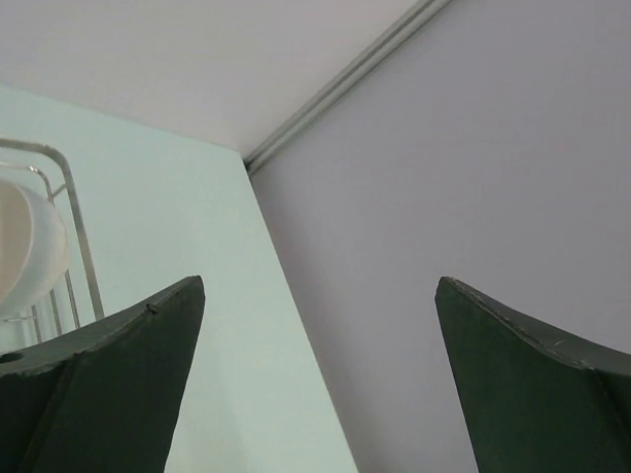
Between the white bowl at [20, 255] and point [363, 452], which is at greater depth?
Point [363, 452]
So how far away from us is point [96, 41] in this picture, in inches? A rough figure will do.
Approximately 20 inches
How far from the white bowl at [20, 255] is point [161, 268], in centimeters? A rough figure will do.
Approximately 24 centimeters
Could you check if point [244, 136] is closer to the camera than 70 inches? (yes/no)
Yes
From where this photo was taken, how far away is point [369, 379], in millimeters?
Approximately 693 millimeters
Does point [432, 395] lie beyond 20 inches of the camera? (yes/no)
Yes
